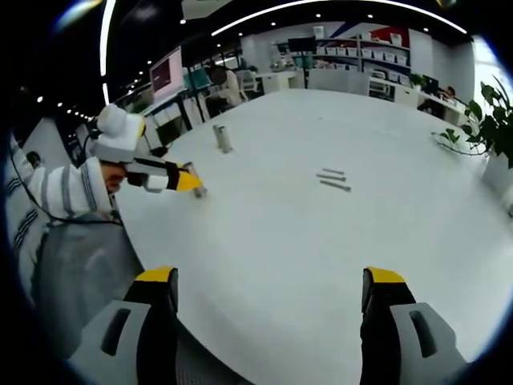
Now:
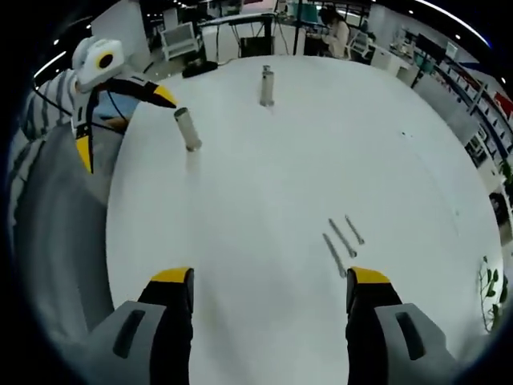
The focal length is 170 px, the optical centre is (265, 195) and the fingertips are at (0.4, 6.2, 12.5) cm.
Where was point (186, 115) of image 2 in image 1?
[192, 168]
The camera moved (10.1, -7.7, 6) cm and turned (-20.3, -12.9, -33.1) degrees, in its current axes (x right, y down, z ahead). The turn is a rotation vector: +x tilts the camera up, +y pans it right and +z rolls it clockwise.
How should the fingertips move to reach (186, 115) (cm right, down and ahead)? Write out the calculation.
In image 1: (192, 168)
Lens distortion: too large to triangulate
Estimated depth: about 17.5 cm
Right of the camera: about -9.6 cm
Down from the camera: about -9.7 cm
Offset = (right, down, depth) - fingertips = (-9.6, -9.7, 17.5) - (0.4, 6.2, 12.5) = (-10.0, -15.9, 5.0) cm
Between the fingers? no
